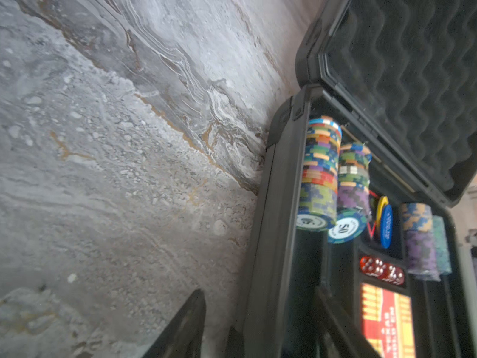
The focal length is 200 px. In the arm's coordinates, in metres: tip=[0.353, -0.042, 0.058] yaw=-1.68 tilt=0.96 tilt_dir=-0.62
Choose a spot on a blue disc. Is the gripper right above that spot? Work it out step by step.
Blue disc: at (387, 211)
Spot straight below the gripper: (220, 286)
Error right in the image ~ 0.189 m
Error up in the image ~ 0.062 m
Image right, in the arm's axes = (cos(yaw), sin(yaw)) = (cos(-1.68), sin(-1.68)) = (-0.109, -0.994)
Image up, in the arm's axes = (-sin(yaw), cos(yaw)) = (0.994, -0.109)
Move = error right * image right + error up * image up = 0.189 * (-0.109, -0.994) + 0.062 * (0.994, -0.109) = (0.041, -0.195) m
Goal = tip + move = (0.353, -0.042) + (0.041, -0.195) = (0.394, -0.237) m
Distance to move = sqrt(0.041**2 + (-0.195)**2) = 0.199 m
Lined up (within 0.02 m)? 0.199 >= 0.02, so no
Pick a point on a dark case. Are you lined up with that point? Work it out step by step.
Dark case: at (421, 73)
Spot straight below the gripper: (220, 286)
Error right in the image ~ 0.176 m
Error up in the image ~ 0.190 m
Image right, in the arm's axes = (cos(yaw), sin(yaw)) = (cos(-1.68), sin(-1.68)) = (-0.109, -0.994)
Image up, in the arm's axes = (-sin(yaw), cos(yaw)) = (0.994, -0.109)
Move = error right * image right + error up * image up = 0.176 * (-0.109, -0.994) + 0.190 * (0.994, -0.109) = (0.170, -0.196) m
Goal = tip + move = (0.353, -0.042) + (0.170, -0.196) = (0.523, -0.238) m
Distance to move = sqrt(0.170**2 + (-0.196)**2) = 0.259 m
Lined up (within 0.02 m)? 0.259 >= 0.02, so no
